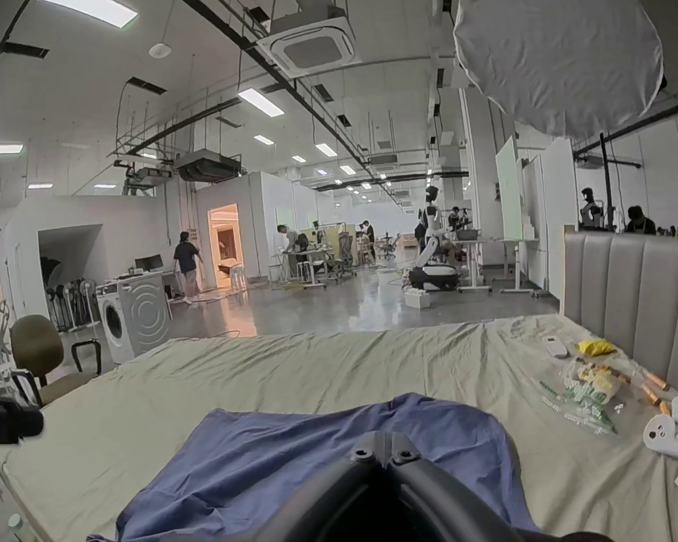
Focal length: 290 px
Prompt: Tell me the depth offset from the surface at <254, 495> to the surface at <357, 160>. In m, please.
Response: Along the optical axis, the surface at <357, 160> lies beyond the surface at <254, 495> by 7.47 m.

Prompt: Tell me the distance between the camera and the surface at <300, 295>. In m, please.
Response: The camera is separated from the surface at <300, 295> by 5.31 m.

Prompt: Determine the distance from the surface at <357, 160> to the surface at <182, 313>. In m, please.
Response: The surface at <182, 313> lies at a distance from the surface at <357, 160> of about 5.79 m.

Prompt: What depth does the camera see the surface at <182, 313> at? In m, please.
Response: In this image, the depth of the surface at <182, 313> is roughly 5.19 m.

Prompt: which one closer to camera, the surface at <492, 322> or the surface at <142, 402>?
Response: Checking the surface at <492, 322> against the surface at <142, 402>, the one with less depth is the surface at <142, 402>.

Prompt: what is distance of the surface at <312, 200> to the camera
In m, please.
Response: Along the camera's viewing axis, the surface at <312, 200> is 8.24 m out.

